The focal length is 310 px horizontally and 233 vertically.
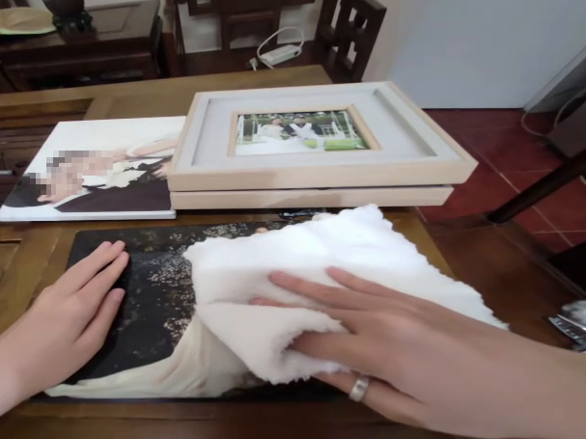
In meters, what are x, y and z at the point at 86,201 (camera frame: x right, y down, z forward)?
(-0.224, -0.030, 0.303)

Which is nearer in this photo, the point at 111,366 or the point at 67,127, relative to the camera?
the point at 111,366

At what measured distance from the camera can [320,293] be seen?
0.22 m

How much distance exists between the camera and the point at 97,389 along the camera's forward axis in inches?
6.56

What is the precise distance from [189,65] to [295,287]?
49.74 inches

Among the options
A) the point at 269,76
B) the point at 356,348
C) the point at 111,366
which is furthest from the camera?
the point at 269,76

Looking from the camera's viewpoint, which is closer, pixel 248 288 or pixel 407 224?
pixel 248 288

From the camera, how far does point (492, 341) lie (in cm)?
16.4

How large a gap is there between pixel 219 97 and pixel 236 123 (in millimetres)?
79

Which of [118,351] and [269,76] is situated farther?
[269,76]

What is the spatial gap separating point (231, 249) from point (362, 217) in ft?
0.34

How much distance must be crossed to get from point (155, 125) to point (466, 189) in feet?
5.04

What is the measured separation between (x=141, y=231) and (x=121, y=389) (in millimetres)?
182

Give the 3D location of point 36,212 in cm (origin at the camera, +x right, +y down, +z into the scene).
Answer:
(-27.8, -1.6, 28.3)

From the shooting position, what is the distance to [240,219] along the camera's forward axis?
0.33m

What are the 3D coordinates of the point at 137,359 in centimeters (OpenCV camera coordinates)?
(-10.8, 13.5, 18.8)

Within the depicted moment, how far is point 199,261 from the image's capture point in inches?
9.18

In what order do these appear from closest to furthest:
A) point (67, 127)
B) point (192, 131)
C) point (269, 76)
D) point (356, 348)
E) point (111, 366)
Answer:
1. point (356, 348)
2. point (111, 366)
3. point (192, 131)
4. point (67, 127)
5. point (269, 76)

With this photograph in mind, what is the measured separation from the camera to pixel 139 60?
0.86 meters

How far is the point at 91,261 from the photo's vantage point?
0.22 meters

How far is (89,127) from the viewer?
413 millimetres

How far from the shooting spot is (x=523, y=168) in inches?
70.31

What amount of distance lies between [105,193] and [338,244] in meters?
0.26
